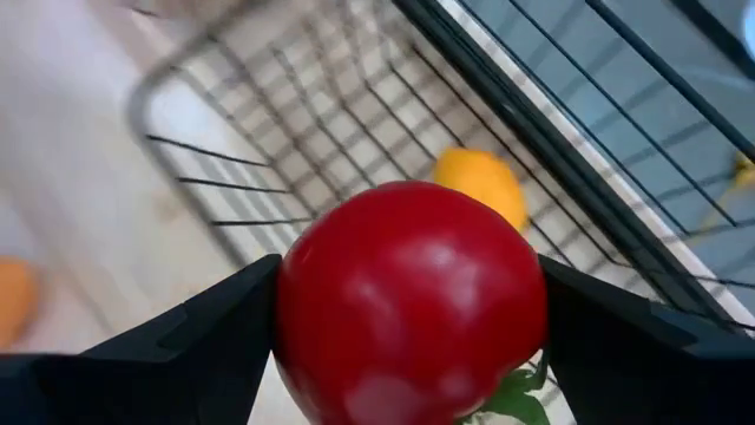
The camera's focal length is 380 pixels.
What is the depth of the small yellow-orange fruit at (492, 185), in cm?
25.5
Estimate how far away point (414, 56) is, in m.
0.323
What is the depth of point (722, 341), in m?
0.062
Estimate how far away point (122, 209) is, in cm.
30.9
